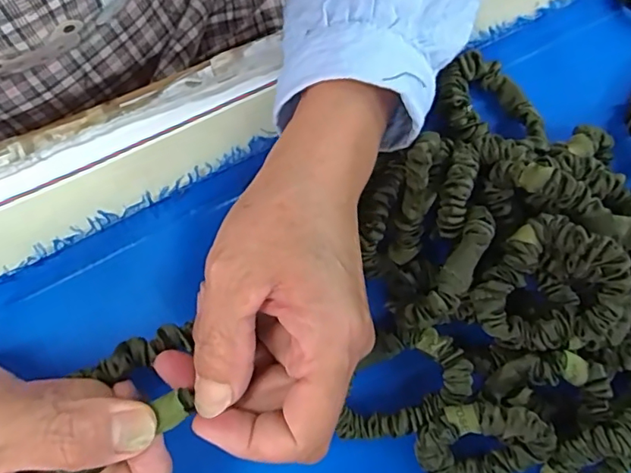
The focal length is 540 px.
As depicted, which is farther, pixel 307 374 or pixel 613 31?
pixel 613 31

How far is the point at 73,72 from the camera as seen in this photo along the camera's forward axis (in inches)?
13.54

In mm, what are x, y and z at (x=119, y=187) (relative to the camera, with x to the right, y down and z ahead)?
(-104, -26, 285)

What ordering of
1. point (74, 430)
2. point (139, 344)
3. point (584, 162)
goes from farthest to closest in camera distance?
point (584, 162) > point (139, 344) > point (74, 430)

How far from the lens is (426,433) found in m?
0.252

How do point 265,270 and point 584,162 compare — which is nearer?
point 265,270

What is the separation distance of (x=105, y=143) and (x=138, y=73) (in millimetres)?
103

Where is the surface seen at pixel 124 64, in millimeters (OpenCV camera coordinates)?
(-129, -116, 363)

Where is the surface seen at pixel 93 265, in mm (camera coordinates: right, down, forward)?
(-118, 16, 284)

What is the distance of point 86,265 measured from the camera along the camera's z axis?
28.4 cm

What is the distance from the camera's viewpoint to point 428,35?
0.855 ft

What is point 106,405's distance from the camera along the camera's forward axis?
0.649 feet

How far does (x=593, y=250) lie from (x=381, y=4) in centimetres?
14.8

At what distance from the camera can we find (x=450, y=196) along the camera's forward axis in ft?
0.846

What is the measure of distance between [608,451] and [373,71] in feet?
0.661

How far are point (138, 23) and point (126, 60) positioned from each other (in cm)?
2.5

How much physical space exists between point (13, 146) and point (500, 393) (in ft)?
0.948

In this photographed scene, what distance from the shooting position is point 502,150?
10.86 inches

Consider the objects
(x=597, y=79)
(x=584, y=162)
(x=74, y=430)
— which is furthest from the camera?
(x=597, y=79)

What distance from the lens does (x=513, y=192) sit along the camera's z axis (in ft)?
0.887

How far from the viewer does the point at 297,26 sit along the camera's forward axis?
0.915ft

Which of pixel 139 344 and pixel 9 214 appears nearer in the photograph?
pixel 139 344

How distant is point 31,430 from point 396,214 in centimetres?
18.3
